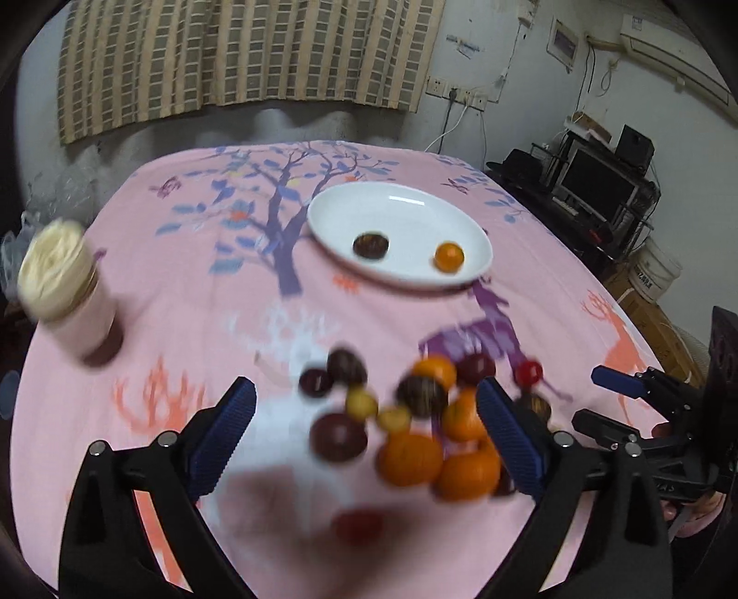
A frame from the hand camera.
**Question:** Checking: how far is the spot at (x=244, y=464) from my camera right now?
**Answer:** 0.163 m.

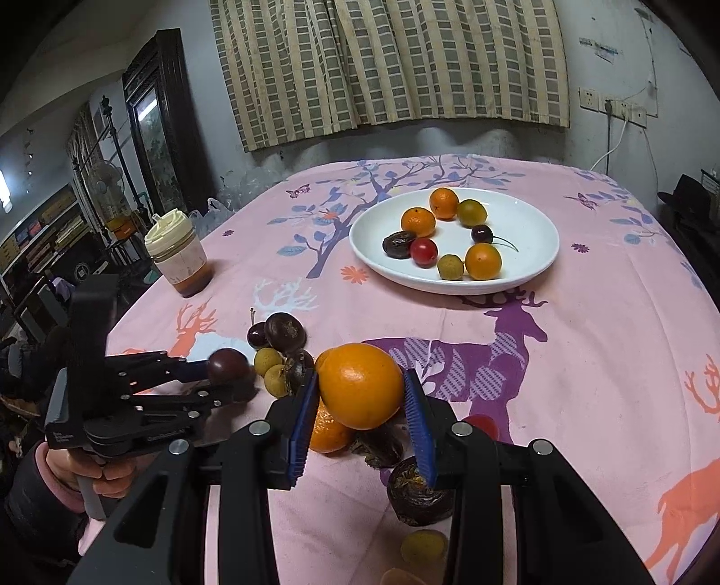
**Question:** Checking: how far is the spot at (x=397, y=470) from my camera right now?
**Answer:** 0.138 m.

